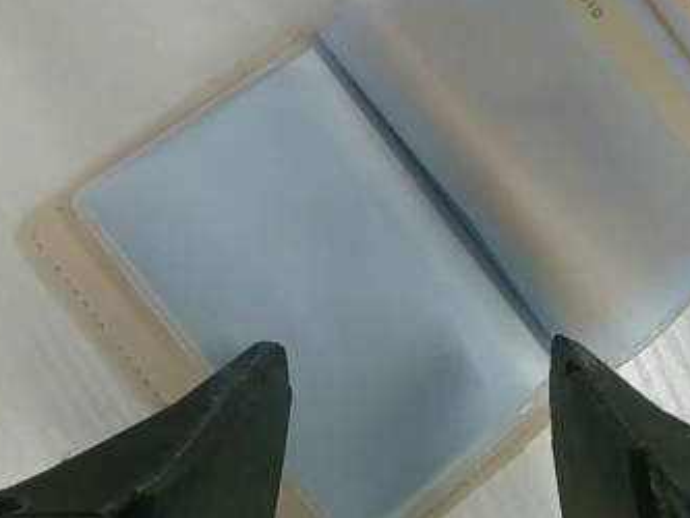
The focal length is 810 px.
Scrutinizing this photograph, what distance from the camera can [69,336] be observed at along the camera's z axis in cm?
17.4

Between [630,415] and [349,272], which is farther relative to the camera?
[349,272]

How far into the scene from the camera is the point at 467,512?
0.585 ft

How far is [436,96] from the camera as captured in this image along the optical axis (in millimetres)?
179

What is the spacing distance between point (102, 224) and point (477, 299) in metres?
0.08

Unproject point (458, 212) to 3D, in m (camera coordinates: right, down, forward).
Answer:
(0.025, -0.010, 0.178)

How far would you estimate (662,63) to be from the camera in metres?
0.18

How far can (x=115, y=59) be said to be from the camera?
7.02 inches

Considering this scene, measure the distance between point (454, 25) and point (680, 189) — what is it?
64mm

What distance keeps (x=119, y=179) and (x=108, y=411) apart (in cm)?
4.9

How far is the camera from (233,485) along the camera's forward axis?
0.354 ft

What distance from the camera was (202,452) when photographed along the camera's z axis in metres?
0.10

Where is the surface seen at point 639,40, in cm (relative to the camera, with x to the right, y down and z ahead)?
(6.9, -5.2, 18.5)

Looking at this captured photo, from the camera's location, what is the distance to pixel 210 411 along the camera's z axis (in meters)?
0.11

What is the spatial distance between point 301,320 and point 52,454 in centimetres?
5.8

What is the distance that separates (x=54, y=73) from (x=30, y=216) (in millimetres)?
31

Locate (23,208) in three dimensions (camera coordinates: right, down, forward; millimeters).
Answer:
(-67, -11, 175)

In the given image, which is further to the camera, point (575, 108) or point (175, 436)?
point (575, 108)

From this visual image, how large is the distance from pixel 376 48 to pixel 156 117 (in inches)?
1.97

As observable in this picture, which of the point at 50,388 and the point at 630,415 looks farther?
the point at 50,388

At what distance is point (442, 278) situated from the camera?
17.9cm
